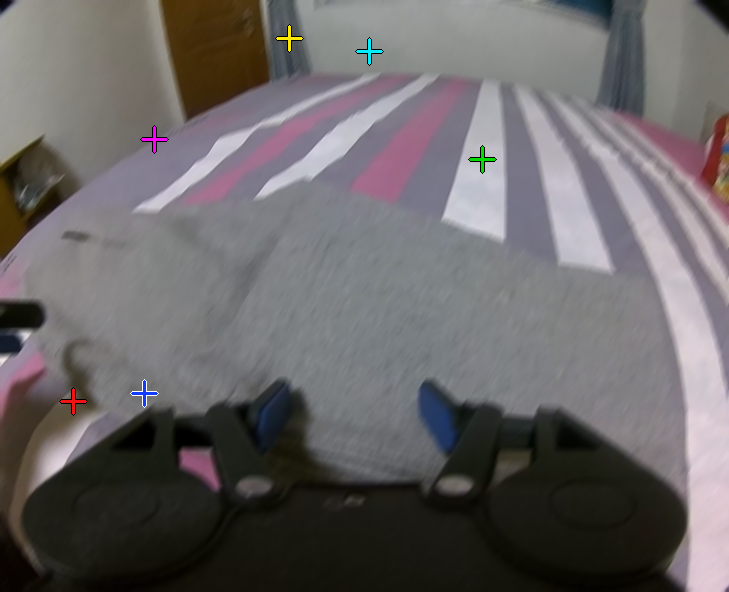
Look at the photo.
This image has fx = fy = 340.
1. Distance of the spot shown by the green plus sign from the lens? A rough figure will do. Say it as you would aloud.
Three hundred seventy-six millimetres.
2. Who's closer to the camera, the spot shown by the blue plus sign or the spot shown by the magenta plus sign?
The spot shown by the blue plus sign.
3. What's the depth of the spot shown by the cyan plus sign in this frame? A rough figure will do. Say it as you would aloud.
One thousand four hundred eighty-one millimetres.
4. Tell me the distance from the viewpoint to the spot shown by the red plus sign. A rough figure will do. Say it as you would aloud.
One hundred sixty-nine millimetres.
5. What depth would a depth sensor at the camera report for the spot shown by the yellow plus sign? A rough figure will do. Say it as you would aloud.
One thousand four hundred eleven millimetres.
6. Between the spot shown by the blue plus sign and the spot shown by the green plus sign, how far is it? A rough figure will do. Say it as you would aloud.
Four hundred twenty-four millimetres.
